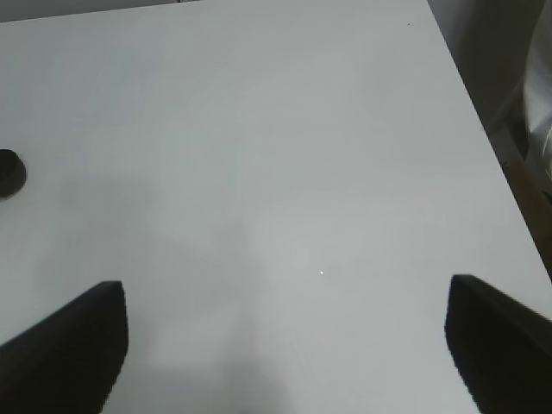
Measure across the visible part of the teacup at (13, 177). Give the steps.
Physical span: about 4.8 cm
Endpoints: (13, 151), (13, 195)
Span in the image = 195 - 151 = 44 px
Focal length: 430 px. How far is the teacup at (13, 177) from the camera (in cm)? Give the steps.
Depth = focal length * physical span / span in the image = 430 * 4.8 / 44 = 46.9 cm
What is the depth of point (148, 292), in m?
0.409
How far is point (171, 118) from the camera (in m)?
0.519
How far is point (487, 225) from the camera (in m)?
0.430
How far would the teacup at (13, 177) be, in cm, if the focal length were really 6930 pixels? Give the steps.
Depth = focal length * physical span / span in the image = 6930 * 4.8 / 44 = 756.0 cm
